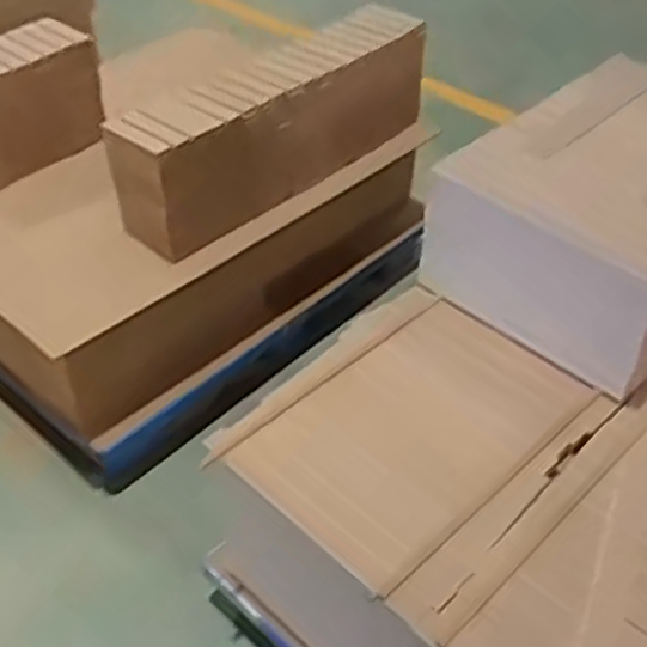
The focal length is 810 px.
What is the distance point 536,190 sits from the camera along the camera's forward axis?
4.218ft

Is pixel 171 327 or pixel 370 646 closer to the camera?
pixel 370 646

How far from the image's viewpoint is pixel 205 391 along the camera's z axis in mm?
1888

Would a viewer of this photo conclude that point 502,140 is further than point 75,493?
No

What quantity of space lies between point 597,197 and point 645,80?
1.116 feet

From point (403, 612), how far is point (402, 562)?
77 mm

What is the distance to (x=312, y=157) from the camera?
1877mm

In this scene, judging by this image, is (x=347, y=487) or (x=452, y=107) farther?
(x=452, y=107)

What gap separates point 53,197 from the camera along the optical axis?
1699mm

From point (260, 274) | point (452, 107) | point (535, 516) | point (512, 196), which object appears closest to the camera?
point (535, 516)

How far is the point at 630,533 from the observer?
1109 mm

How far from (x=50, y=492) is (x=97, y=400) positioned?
0.203 meters

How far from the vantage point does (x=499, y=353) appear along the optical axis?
135.9 cm

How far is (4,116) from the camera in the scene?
1.750m

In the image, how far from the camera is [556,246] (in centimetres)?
122.5

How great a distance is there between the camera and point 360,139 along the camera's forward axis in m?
1.932

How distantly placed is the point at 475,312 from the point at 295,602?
0.588m

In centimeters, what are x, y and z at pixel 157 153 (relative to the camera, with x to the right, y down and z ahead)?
(-31.4, -32.0, 155.1)

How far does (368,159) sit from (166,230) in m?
0.594

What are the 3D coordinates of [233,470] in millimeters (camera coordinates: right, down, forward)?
(-132, 218, 1193)

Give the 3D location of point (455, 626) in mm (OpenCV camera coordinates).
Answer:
(165, 379, 1001)

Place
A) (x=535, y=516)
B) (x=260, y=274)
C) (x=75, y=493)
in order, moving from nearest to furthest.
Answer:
(x=535, y=516) → (x=75, y=493) → (x=260, y=274)

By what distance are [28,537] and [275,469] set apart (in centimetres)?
55.9
